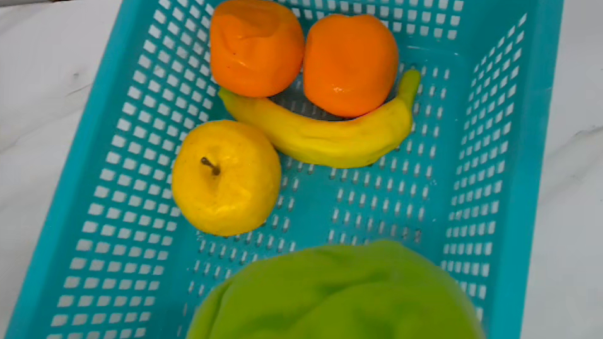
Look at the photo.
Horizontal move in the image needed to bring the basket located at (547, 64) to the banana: left.
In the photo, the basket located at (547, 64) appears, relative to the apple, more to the right.
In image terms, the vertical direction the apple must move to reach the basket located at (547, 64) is up.
